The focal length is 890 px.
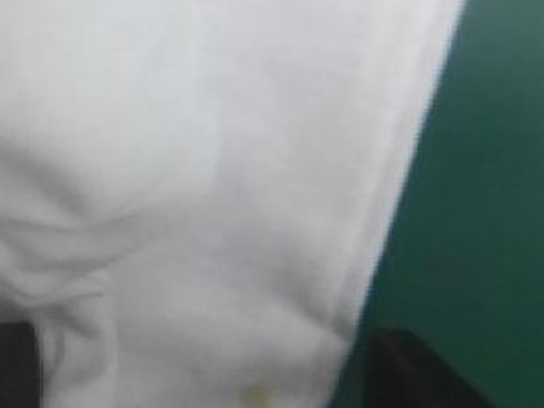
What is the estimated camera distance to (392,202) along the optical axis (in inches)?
4.94

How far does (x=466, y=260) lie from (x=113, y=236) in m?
0.050

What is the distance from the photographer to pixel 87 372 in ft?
0.422

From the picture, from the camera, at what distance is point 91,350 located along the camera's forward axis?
128 millimetres

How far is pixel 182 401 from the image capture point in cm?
13.6

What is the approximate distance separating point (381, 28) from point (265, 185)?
0.026 m

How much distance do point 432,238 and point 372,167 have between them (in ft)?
0.048

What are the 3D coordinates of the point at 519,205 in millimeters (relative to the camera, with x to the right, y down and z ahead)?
(34, 0, 128)

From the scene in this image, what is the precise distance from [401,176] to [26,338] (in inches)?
2.13

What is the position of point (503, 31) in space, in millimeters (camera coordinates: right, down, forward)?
(29, -22, 117)

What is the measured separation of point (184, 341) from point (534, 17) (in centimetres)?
6.5

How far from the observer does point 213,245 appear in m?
0.125

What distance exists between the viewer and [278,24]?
11.3 centimetres

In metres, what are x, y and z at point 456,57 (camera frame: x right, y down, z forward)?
(0.024, -0.019, 0.118)

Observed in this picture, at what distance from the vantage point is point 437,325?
135mm

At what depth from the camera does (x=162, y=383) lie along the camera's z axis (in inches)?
5.29

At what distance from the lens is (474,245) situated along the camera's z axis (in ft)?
0.427

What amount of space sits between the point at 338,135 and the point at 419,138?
0.036ft
